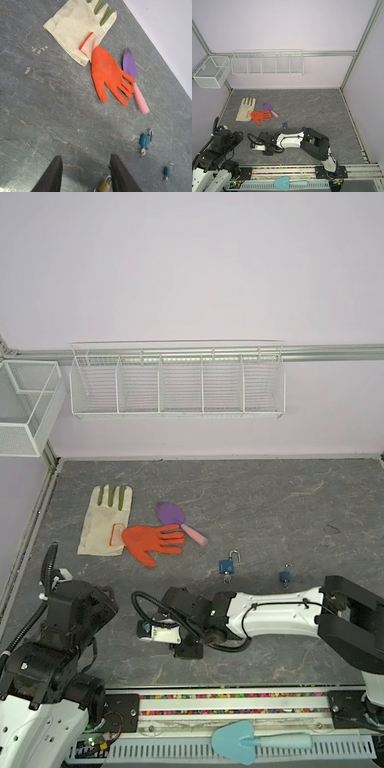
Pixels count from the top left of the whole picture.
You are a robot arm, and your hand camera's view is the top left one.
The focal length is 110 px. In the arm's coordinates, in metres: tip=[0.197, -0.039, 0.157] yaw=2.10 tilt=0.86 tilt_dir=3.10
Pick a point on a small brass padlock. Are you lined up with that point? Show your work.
Small brass padlock: pixel (104, 187)
Going straight down, the gripper lands at: (42, 142)
Gap right in the picture ≈ 0.140 m
Gap up in the picture ≈ -0.101 m
Picture right, in the arm's axes = (cos(yaw), sin(yaw)) = (cos(2.10), sin(2.10)) = (-0.505, 0.863)
Picture up, in the arm's axes = (-sin(yaw), cos(yaw)) = (-0.863, -0.505)
Move = gap right × picture right + gap up × picture up = 0.140 × (-0.505, 0.863) + (-0.101) × (-0.863, -0.505) = (0.016, 0.172) m
Target = tip + move = (0.197, -0.039) + (0.016, 0.172) = (0.213, 0.133) m
Length of the move = √(0.016² + 0.172²) = 0.173 m
Lined up (within 0.02 m)? 0.173 ≥ 0.02, so no
